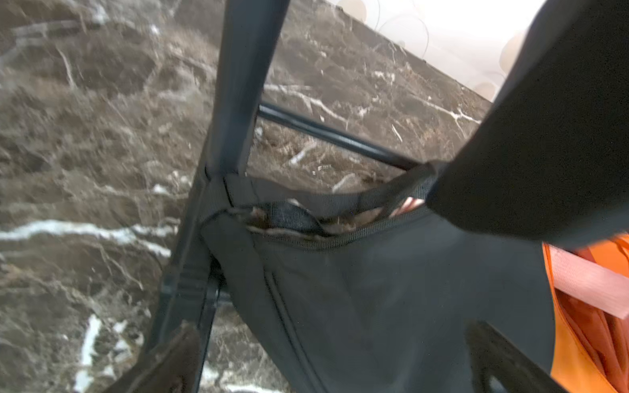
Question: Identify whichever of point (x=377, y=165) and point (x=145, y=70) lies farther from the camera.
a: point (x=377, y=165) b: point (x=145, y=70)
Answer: a

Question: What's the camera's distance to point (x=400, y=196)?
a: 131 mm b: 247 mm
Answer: b

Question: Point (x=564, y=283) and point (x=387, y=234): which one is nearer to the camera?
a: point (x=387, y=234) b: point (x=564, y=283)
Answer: a

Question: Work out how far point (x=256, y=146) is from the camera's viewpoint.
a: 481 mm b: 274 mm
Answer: b

